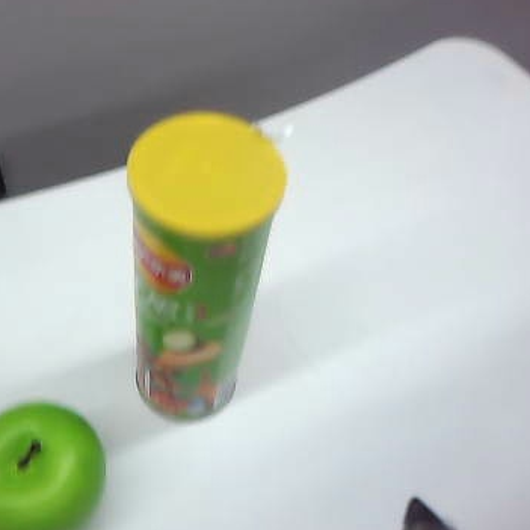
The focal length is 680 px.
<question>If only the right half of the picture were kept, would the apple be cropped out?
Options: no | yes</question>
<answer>yes</answer>
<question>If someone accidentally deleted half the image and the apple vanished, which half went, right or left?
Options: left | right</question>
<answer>left</answer>
